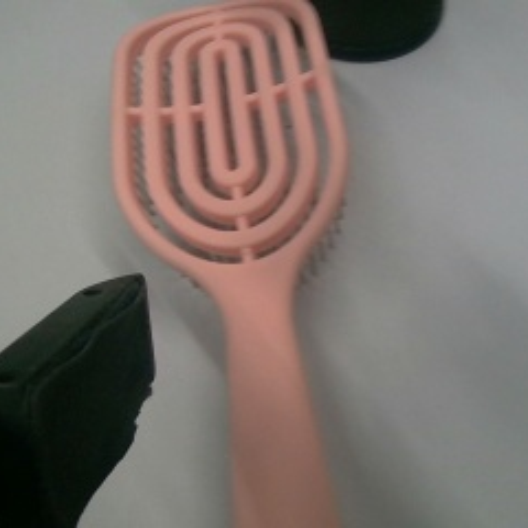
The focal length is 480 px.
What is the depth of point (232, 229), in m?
0.147
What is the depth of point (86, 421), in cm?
7.0
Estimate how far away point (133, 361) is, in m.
0.084
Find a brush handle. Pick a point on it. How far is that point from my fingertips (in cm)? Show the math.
Where the fingertips would meet: pixel (358, 292), depth ≈ 11.2 cm
Brush handle: pixel (284, 491), depth ≈ 11.4 cm
Ahead = object depth - fingertip depth = 11.4 - 11.2 = 0.2 cm
Right of the fingertips ≈ -1.7 cm
Down from the fingertips ≈ 4.8 cm
Straight-line distance = sqrt(ahead^2 + right^2 + down^2) = sqrt(0.2^2 + (-1.7)^2 + 4.8^2) = 5.1 cm
